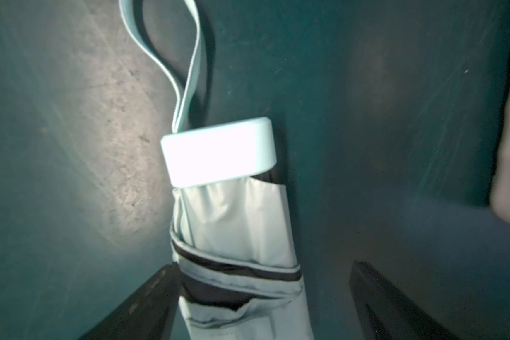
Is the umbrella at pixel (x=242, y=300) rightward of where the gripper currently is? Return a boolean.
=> False
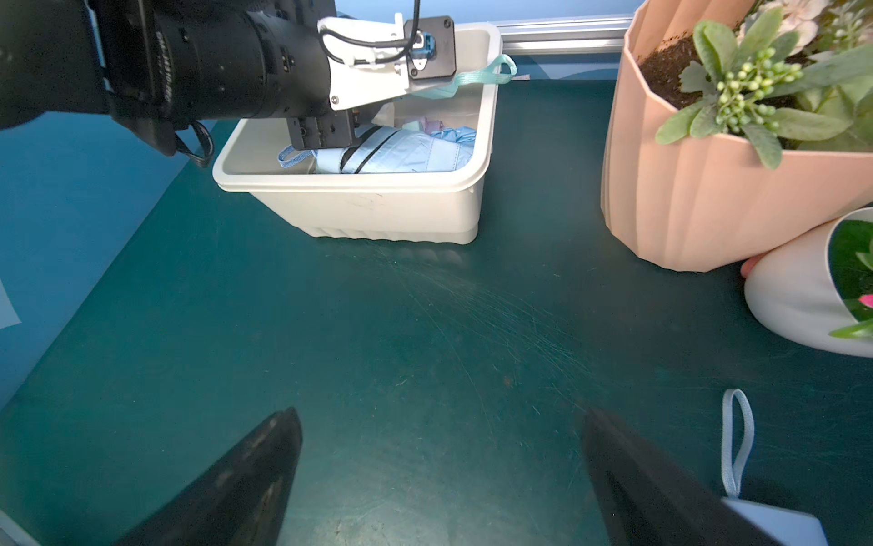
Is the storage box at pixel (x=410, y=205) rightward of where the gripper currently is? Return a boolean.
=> False
